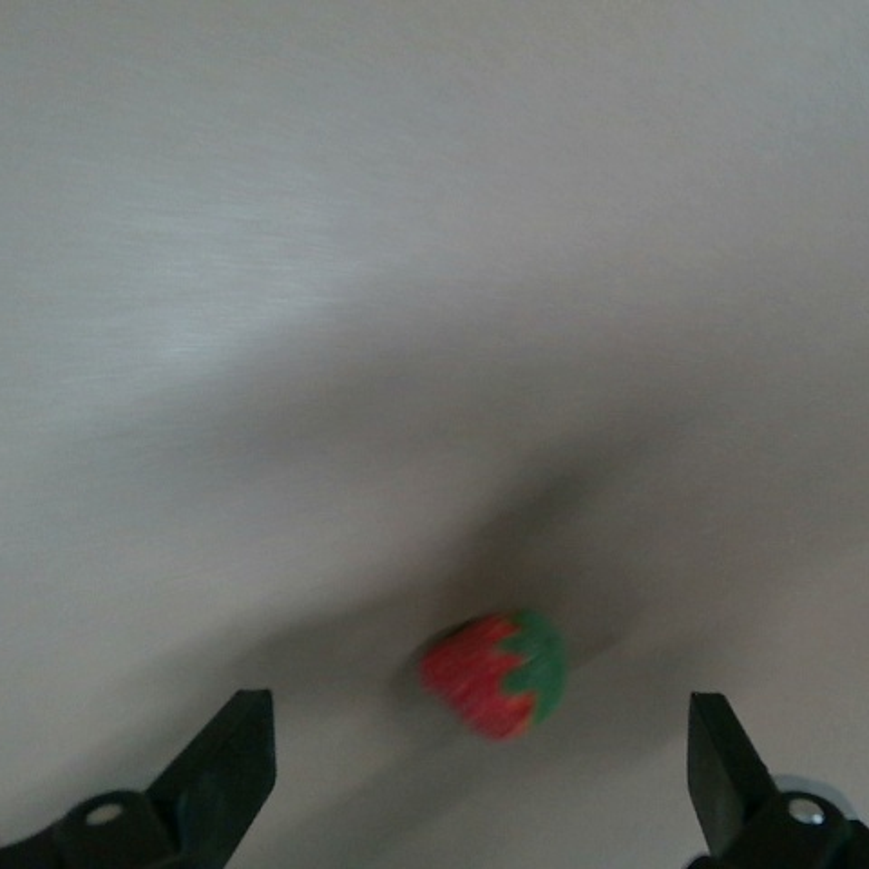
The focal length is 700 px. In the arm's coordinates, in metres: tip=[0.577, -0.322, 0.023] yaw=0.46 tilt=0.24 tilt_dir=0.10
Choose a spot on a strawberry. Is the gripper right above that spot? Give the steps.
Strawberry: pixel (495, 676)
Going straight down, the gripper lands at: (478, 694)
Error right in the image: about 0.005 m
Error up in the image: about 0.003 m
Image right, in the arm's axes = (cos(yaw), sin(yaw)) = (cos(0.46), sin(0.46)) = (0.896, 0.444)
Image up, in the arm's axes = (-sin(yaw), cos(yaw)) = (-0.444, 0.896)
Move = error right * image right + error up * image up = 0.005 * (0.896, 0.444) + 0.003 * (-0.444, 0.896) = (0.003, 0.005) m
Goal = tip + move = (0.577, -0.322) + (0.003, 0.005) = (0.580, -0.317) m
Length of the move = sqrt(0.003^2 + 0.005^2) = 0.006 m
Lined up (within 0.02 m)? 0.006 < 0.02, so yes
